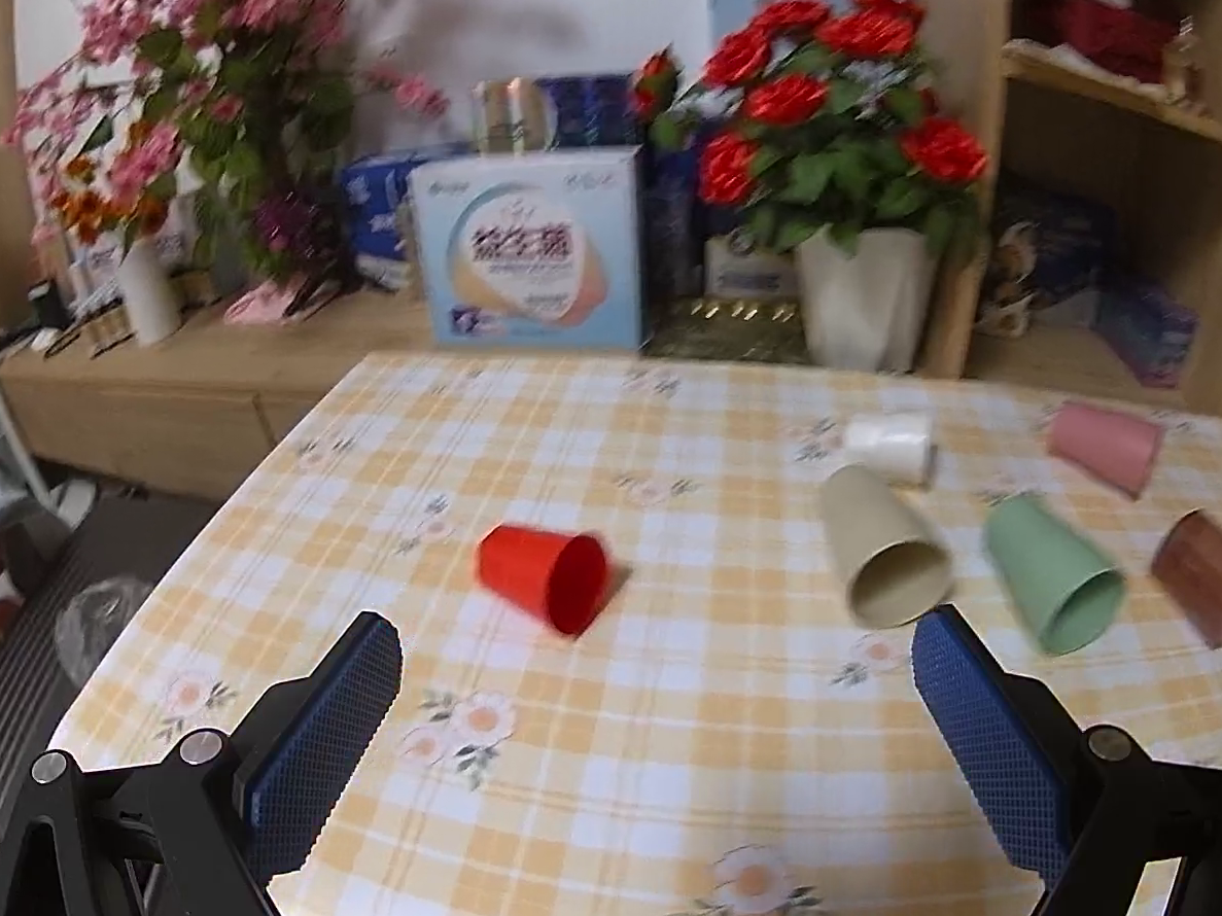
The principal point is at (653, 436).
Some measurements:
Compute the position of the boxed product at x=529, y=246 relative to the camera in cm. Axis convention: x right, y down, z forward.
Answer: (-14.5, -21.7, 71.6)
